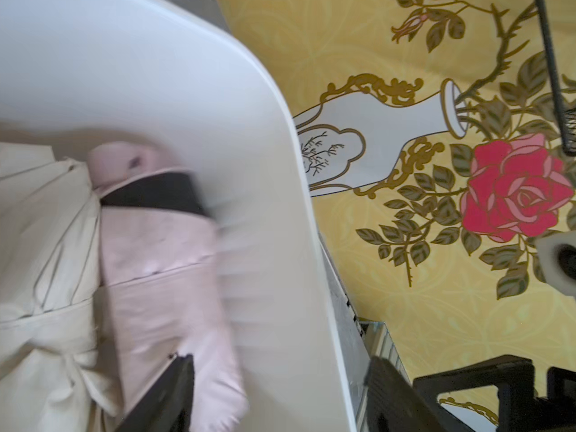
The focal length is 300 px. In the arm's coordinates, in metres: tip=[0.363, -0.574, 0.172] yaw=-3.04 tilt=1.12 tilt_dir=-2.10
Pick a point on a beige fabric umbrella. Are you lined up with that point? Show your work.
Beige fabric umbrella: at (24, 404)
Where the gripper would land if it went straight down: (130, 355)
Error right in the picture ≈ -0.041 m
Error up in the picture ≈ -0.014 m
Picture right, in the arm's axes = (cos(yaw), sin(yaw)) = (cos(-3.04), sin(-3.04)) = (-0.995, -0.101)
Picture up, in the arm's axes = (-sin(yaw), cos(yaw)) = (0.101, -0.995)
Move = error right × picture right + error up × picture up = -0.041 × (-0.995, -0.101) + (-0.014) × (0.101, -0.995) = (0.039, 0.018) m
Goal = tip + move = (0.363, -0.574) + (0.039, 0.018) = (0.402, -0.556) m
Distance to move = √(0.039² + 0.018²) = 0.043 m
Lined up (within 0.02 m)? 0.043 ≥ 0.02, so no
